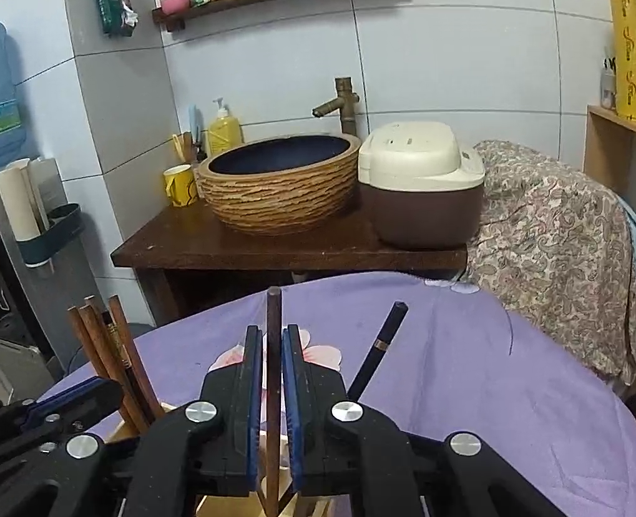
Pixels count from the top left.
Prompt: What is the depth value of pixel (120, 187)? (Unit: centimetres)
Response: Its depth is about 86.7 cm.

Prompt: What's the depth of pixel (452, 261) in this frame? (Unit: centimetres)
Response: Estimated at 67.2 cm.

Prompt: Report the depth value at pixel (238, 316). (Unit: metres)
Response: About 0.545 m.

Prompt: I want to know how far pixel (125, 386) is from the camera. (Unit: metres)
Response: Its depth is about 0.217 m.

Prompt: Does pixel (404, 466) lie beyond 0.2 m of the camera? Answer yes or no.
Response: No

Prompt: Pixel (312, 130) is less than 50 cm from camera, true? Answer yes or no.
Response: No

